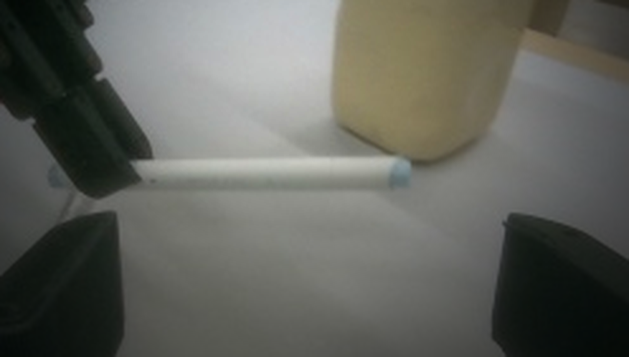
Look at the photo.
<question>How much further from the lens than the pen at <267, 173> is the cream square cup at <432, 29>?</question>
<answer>62 millimetres</answer>
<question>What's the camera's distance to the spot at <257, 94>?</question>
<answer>385 millimetres</answer>
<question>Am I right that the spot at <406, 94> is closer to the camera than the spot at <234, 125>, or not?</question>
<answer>yes</answer>
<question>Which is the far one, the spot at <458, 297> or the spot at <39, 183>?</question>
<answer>the spot at <39, 183></answer>
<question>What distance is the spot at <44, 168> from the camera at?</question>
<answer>302 millimetres</answer>
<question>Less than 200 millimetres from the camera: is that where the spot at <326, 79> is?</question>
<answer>no</answer>
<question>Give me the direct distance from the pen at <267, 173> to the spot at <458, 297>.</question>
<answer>104 millimetres</answer>
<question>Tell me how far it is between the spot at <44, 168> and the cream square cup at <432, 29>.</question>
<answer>222 millimetres</answer>
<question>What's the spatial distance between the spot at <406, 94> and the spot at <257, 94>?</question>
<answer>124 millimetres</answer>
